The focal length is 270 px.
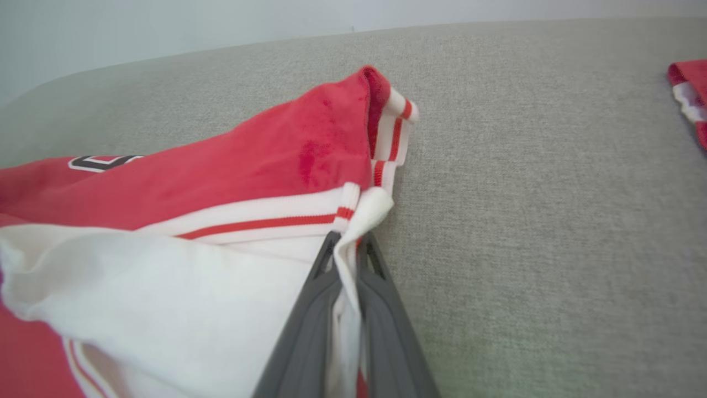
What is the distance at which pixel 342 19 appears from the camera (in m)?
0.494

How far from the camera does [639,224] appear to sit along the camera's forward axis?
107mm

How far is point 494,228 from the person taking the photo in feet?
0.383

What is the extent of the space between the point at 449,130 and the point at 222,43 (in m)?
0.622

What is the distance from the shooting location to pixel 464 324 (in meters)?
0.099

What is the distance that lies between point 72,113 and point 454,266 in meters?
0.394

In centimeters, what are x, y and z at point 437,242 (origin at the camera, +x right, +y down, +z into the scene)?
(3.7, 0.9, 11.7)

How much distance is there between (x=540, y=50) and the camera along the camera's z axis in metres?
0.191

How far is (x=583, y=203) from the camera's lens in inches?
4.57

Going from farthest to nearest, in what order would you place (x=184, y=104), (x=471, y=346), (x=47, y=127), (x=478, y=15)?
1. (x=478, y=15)
2. (x=47, y=127)
3. (x=184, y=104)
4. (x=471, y=346)

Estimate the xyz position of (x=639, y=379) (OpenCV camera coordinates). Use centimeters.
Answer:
(9.2, 5.1, 8.1)

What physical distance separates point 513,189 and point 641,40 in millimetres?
190

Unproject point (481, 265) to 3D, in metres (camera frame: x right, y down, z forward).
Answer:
(0.052, 0.018, 0.109)

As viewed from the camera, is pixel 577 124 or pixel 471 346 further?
pixel 577 124

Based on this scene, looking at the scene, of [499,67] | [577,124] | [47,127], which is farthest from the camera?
[47,127]

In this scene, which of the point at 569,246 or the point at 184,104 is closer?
the point at 569,246

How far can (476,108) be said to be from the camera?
0.160 m

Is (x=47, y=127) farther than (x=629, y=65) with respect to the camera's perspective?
Yes

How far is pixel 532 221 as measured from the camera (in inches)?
4.54

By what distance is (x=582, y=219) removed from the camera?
0.369 ft

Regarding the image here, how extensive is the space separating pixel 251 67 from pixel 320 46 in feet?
0.222

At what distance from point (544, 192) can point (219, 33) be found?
2.229 ft

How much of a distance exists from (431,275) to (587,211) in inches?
2.92
